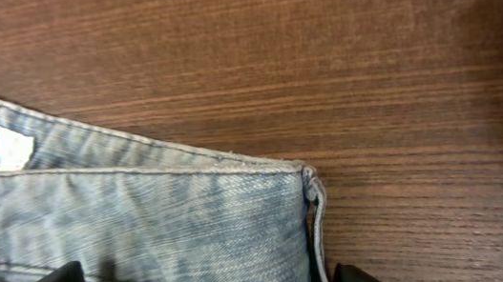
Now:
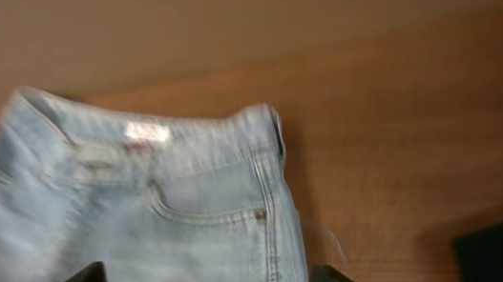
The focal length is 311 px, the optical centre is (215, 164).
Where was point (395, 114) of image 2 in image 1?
out of view
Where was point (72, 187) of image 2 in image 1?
out of view
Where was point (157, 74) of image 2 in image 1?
out of view
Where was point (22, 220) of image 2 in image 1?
out of view
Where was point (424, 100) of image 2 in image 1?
out of view
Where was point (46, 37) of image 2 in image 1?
out of view
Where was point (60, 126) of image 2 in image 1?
out of view
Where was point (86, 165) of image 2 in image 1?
out of view
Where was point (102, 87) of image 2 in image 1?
out of view
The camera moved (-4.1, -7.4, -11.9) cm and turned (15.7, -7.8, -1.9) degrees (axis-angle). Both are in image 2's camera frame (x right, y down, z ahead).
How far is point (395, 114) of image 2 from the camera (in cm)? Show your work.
Same point in image 1: out of view, so can't triangulate
Depth by eye ≈ 27.0 cm
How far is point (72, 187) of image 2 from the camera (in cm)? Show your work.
Same point in image 1: out of view, so can't triangulate
Depth by eye ≈ 34.3 cm
